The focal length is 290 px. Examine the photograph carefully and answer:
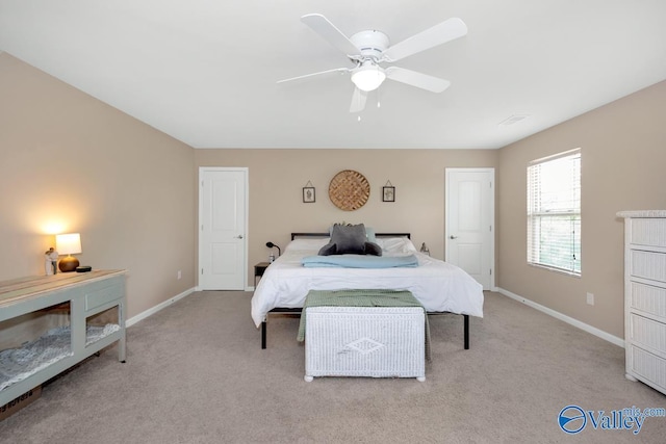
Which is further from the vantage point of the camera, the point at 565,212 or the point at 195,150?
the point at 195,150

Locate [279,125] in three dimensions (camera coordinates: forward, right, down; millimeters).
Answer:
(3766, -690, -1247)

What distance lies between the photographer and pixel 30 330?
2.26m

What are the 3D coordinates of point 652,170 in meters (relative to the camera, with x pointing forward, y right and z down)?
(2.60, 2.85, -0.46)

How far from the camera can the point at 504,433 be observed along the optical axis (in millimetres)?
1698

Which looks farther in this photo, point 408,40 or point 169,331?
point 169,331

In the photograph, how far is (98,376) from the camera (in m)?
2.28

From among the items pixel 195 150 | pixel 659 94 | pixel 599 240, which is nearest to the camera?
pixel 659 94

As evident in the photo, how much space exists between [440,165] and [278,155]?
275cm

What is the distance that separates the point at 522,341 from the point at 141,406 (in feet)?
10.9

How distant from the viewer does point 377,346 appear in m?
2.20

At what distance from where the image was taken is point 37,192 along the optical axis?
7.77 feet

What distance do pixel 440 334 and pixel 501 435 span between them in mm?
1456

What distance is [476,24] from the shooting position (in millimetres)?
1815

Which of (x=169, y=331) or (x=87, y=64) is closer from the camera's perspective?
(x=87, y=64)

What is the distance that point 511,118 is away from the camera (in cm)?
343

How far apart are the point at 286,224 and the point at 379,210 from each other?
5.19 ft

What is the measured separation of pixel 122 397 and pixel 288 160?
3.75 metres

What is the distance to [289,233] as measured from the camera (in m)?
4.93

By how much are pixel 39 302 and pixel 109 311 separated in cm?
73

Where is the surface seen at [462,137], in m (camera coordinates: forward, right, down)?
(4.29, 1.90, -1.24)

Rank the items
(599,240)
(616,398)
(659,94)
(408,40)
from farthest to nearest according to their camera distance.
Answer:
(599,240), (659,94), (616,398), (408,40)

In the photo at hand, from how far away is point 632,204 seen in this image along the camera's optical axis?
109 inches
